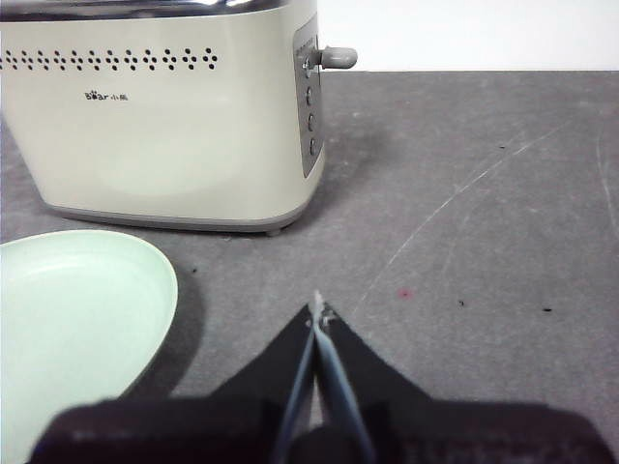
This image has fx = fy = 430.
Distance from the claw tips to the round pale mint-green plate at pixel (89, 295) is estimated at 236 mm.
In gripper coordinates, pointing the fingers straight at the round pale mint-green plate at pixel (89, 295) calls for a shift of 159 mm left and 81 mm down.
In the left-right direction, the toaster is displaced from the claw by 107 mm left.
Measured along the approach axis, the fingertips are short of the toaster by 191 mm.
